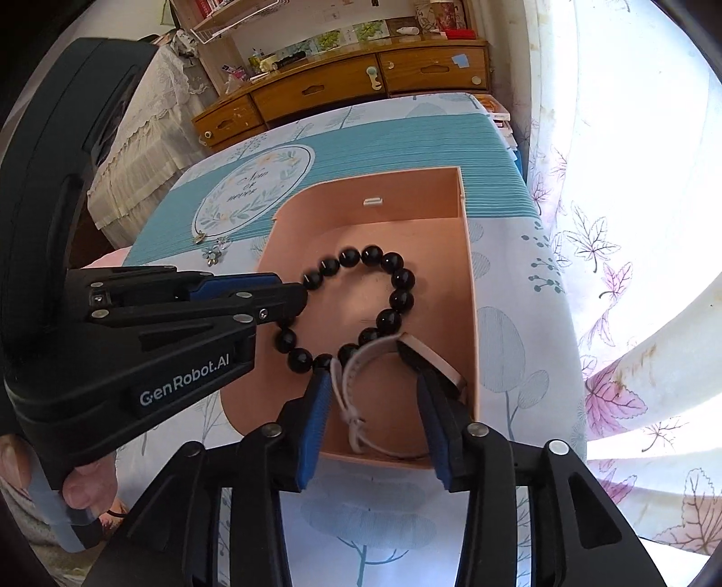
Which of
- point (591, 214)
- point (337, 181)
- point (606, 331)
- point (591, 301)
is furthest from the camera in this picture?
point (591, 301)

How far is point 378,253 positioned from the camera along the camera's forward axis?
188 millimetres

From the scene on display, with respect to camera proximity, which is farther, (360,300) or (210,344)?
(360,300)

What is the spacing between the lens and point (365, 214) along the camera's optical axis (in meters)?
0.211

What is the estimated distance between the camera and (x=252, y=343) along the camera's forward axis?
0.281 feet

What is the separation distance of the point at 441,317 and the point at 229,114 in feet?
3.904

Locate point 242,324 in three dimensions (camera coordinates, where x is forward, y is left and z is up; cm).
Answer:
(8.3, 4.3, -0.4)

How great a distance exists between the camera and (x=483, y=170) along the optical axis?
23.0 cm

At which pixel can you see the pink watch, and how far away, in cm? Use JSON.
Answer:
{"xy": [361, 398], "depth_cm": 14.8}

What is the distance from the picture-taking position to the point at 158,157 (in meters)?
0.860

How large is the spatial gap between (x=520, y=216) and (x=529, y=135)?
1.888 feet

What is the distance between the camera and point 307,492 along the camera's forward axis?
0.133m

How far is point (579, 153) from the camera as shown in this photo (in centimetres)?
24.2

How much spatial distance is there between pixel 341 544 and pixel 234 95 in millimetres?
1257

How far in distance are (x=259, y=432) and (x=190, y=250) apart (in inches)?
12.61

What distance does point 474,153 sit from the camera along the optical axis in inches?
9.75

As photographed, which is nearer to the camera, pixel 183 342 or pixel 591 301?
pixel 183 342

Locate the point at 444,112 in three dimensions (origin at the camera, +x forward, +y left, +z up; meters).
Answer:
(0.317, -0.104, 0.289)
